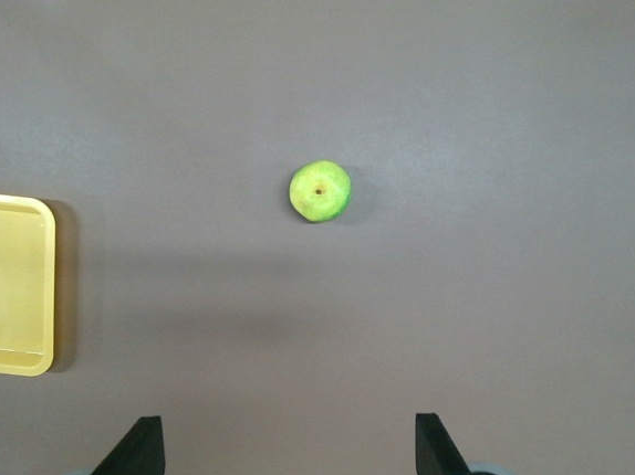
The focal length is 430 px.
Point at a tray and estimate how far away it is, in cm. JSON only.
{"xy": [7, 231], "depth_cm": 62.2}
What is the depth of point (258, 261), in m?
0.623
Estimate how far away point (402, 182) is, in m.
0.601
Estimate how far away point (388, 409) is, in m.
0.650
